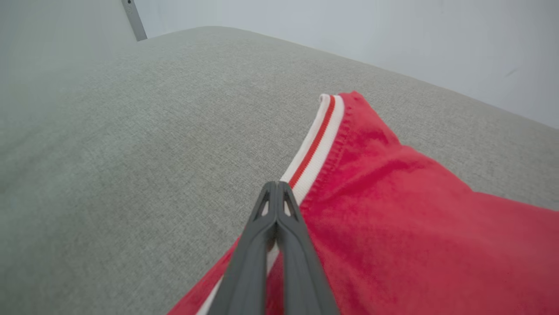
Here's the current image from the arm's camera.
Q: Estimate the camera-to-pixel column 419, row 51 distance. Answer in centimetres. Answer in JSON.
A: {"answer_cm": 42.6}
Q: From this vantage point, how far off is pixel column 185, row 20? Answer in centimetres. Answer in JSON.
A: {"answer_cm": 88.2}
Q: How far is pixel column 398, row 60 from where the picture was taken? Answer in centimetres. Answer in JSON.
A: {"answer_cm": 45.9}
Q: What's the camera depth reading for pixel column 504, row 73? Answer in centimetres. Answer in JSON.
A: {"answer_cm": 35.8}
